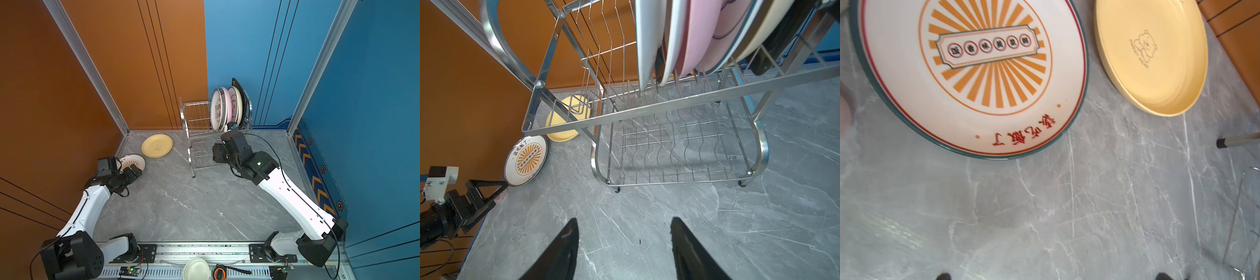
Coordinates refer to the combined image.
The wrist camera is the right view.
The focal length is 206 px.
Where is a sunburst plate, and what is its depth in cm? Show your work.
Pixel: (971, 63)
Edge pixels: (866, 72), (1087, 72)
Apparent span = 1087 − 866 = 221 px
True span ≈ 19.1 cm
Distance = focal length × true span / apparent span = 206 × 19.1 / 221 = 17.8 cm
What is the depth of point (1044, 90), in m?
0.223
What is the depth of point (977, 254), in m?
0.196
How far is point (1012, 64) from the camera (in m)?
0.211
